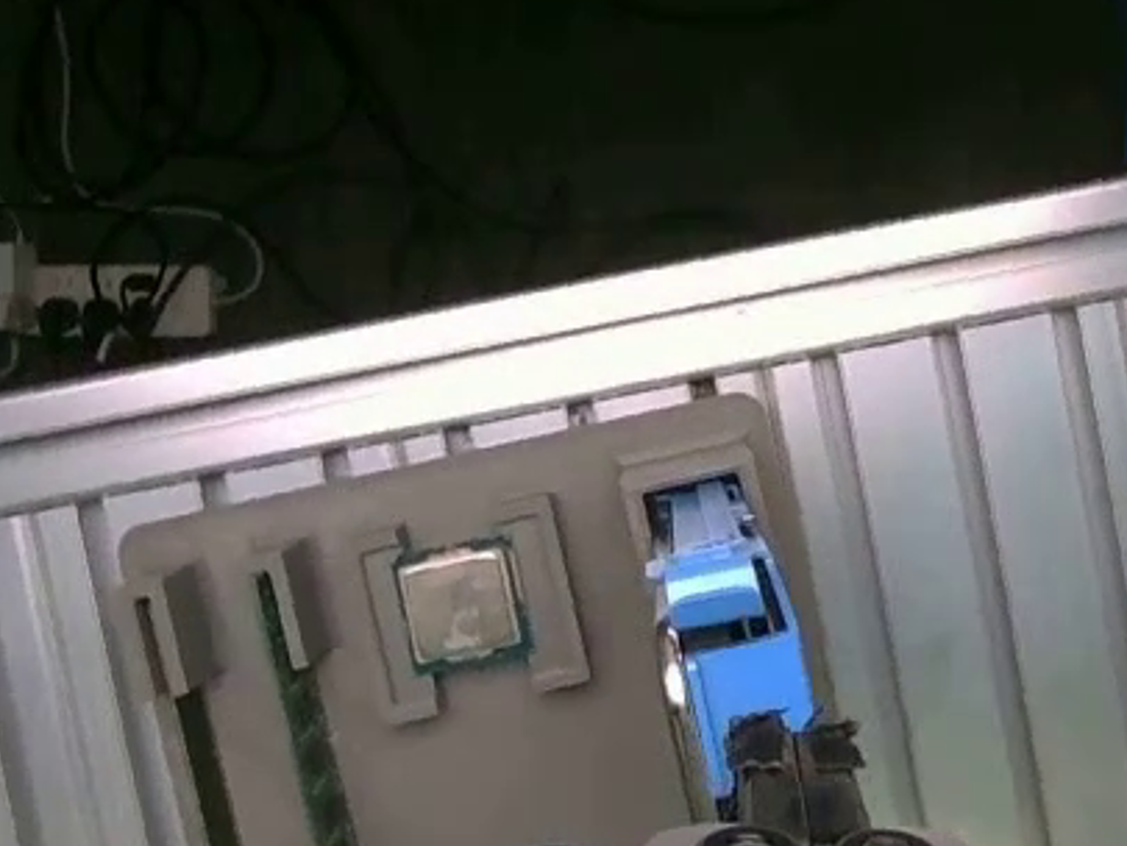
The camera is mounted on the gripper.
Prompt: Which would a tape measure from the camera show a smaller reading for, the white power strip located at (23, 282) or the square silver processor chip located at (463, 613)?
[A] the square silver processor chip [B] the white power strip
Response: [A]

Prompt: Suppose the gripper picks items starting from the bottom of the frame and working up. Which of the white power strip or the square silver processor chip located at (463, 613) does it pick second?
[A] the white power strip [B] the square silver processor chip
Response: [A]

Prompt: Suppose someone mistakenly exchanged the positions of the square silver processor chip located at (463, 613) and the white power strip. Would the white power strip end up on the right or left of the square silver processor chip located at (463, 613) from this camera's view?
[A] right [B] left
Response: [A]

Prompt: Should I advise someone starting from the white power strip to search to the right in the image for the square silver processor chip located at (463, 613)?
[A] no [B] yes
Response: [B]

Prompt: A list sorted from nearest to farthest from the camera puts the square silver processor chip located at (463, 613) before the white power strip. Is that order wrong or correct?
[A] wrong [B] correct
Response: [B]

